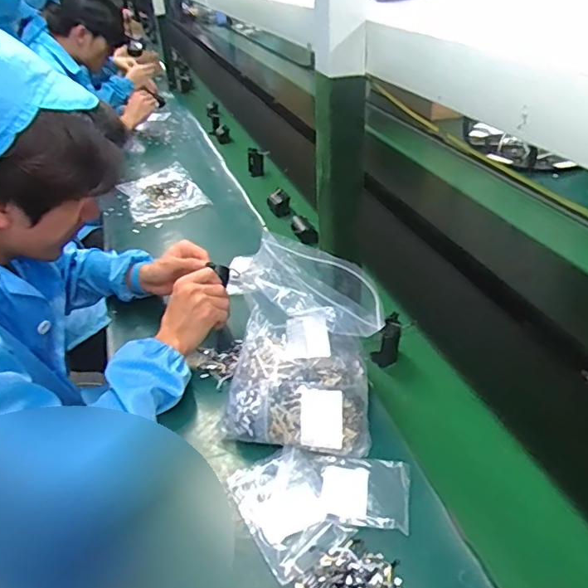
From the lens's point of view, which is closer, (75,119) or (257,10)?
(75,119)

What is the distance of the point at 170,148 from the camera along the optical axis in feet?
5.282

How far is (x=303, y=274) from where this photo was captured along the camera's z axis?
0.619 metres

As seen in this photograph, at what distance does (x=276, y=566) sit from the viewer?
0.527 meters

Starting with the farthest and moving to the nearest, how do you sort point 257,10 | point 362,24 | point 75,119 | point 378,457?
point 257,10, point 378,457, point 75,119, point 362,24

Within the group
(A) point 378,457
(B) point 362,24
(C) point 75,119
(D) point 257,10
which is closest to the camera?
(B) point 362,24

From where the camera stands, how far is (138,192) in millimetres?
1372

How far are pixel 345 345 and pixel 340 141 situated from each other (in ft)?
0.900

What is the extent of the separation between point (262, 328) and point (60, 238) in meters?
0.313

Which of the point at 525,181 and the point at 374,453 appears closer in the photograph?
the point at 374,453

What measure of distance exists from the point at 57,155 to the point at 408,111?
39.09 inches

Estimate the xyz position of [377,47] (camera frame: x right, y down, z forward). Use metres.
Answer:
(0.083, -0.245, 0.523)

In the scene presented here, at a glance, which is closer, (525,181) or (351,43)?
(351,43)

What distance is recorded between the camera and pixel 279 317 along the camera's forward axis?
0.734 meters

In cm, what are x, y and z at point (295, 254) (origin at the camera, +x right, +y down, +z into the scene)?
(0.2, -4.9, 65.1)

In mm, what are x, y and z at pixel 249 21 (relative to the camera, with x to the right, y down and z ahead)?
(-109, -660, 1273)

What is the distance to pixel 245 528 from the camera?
0.581 metres

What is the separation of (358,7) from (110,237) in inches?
33.10

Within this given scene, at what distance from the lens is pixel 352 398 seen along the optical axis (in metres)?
0.648

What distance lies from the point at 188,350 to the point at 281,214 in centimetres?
50.2

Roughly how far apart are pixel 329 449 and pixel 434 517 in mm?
138

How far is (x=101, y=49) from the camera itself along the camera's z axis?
1.446 meters

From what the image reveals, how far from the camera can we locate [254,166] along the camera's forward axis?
1.397 metres
